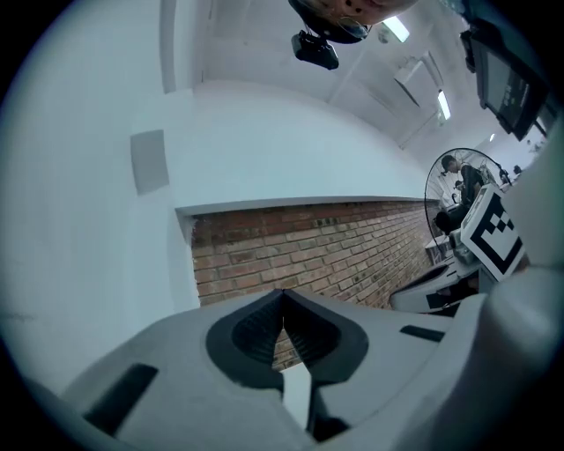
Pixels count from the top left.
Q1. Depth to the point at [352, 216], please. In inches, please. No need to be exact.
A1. 38 inches

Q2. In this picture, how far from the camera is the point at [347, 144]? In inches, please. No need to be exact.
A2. 44 inches

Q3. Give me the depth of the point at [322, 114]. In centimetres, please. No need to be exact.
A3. 128 centimetres

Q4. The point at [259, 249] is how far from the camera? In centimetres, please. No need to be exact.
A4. 66 centimetres

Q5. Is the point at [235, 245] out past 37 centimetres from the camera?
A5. yes

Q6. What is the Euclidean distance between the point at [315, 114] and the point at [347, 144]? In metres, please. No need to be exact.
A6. 0.52 metres

